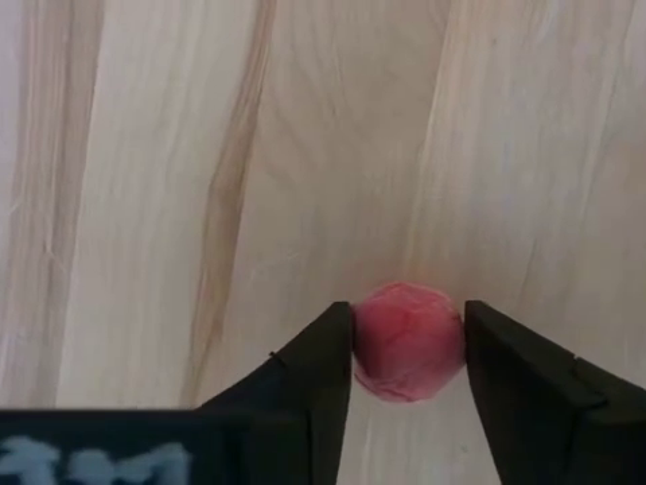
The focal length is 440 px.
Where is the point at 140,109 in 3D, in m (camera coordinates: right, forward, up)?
(-0.051, 0.127, 0.037)

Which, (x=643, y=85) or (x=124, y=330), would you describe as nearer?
(x=643, y=85)

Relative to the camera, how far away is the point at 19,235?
0.444 ft

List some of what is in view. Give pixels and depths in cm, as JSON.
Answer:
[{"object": "small round pinkish-red toy fruit", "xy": [407, 341], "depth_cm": 9.9}]

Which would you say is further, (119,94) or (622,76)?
(119,94)

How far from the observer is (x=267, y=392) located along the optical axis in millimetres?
63

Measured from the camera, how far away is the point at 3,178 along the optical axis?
0.442ft

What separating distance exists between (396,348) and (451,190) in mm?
46

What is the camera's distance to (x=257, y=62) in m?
0.121

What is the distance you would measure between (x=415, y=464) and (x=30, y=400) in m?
0.117

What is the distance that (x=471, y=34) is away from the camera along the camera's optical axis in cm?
11.2

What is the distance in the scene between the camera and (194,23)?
4.84 inches

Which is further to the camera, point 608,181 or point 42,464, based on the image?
point 608,181

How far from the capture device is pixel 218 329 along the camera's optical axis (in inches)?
5.08

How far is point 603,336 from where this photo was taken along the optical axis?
0.372 ft

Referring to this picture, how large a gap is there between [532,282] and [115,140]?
123 millimetres

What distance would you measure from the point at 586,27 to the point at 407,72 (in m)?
0.048

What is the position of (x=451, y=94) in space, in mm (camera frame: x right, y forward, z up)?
(35, 114, 40)
